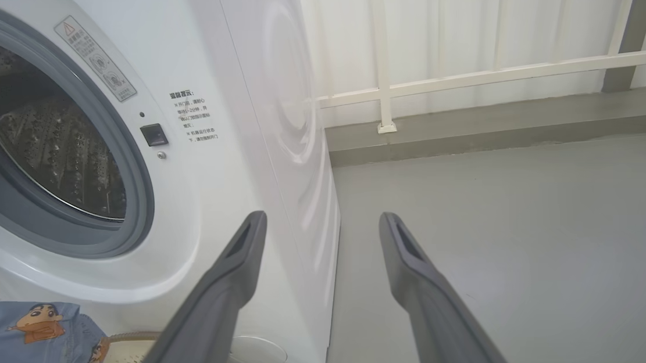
Looking at this photo, would you say the raised grey ledge at pixel (496, 122) is nearer to the camera than the spot at (565, 155)?
Nope
Is the spot at (583, 18) farther from the camera than the spot at (228, 288), or is it the other way around? Reply in plain English.
The spot at (583, 18) is further away.
How far away does the spot at (480, 273) sit from the point where this was shot? Use inches. Reply in plain English.
Approximately 24.1 inches.
